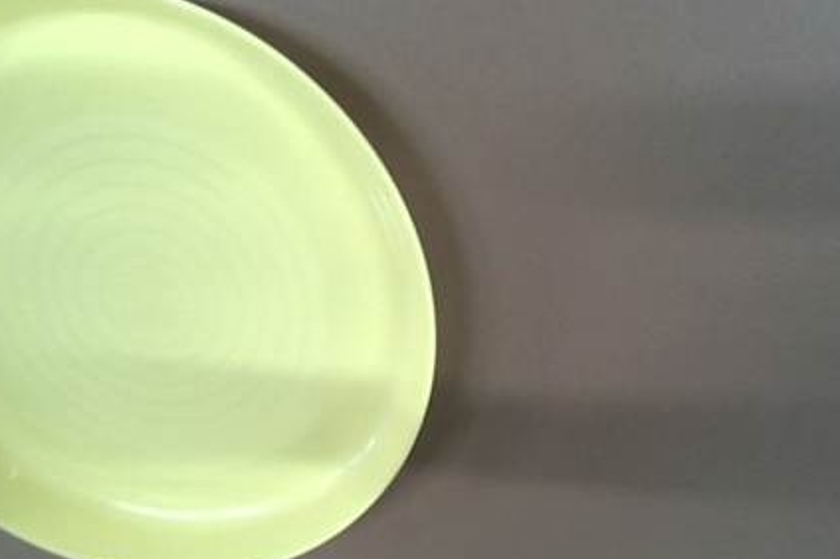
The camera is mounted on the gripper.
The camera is 211 mm above the work surface.
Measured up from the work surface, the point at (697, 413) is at 0 mm.
